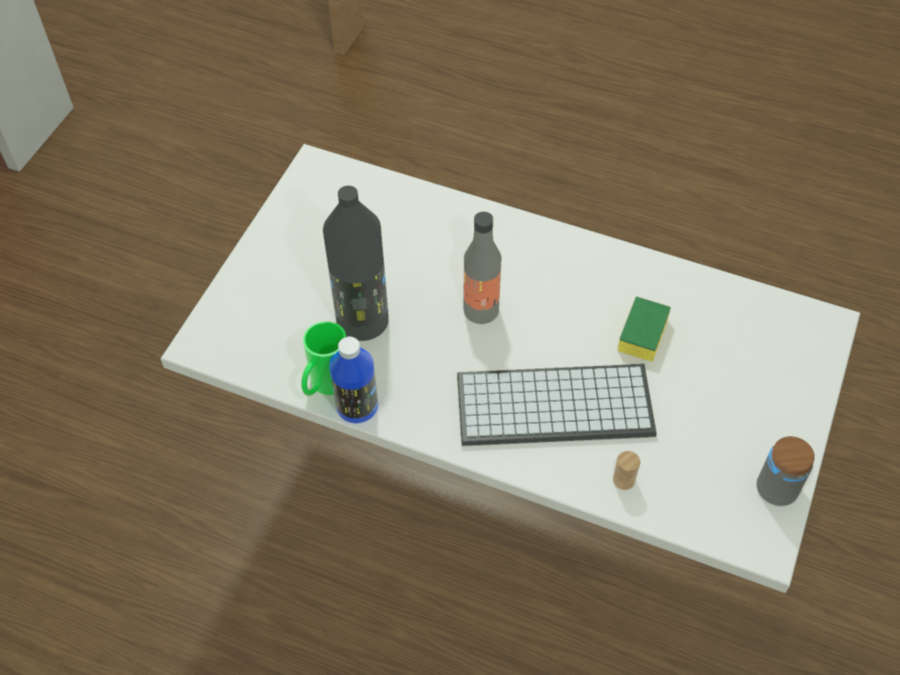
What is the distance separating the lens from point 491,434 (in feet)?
5.796

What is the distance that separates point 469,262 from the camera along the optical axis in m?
1.790

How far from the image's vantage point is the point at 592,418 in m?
1.778

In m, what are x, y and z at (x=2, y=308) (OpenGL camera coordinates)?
(-1.106, 0.071, -2.841)

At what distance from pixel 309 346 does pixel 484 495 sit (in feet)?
2.854

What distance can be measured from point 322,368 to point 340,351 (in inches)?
3.98

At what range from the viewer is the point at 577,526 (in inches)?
98.25

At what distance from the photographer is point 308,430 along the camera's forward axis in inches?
103.84

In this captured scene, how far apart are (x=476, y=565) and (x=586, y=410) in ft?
2.520

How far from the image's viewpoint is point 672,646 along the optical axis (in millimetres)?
2341

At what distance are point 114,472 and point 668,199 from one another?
5.091 feet

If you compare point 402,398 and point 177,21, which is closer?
point 402,398

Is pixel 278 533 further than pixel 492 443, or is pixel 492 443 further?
pixel 278 533

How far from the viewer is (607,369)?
1830mm

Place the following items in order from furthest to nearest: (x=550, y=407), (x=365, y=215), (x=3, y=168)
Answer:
1. (x=3, y=168)
2. (x=550, y=407)
3. (x=365, y=215)

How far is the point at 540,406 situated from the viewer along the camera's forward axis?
1.791 meters

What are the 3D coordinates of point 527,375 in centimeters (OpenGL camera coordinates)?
(12.3, -6.1, -182.4)
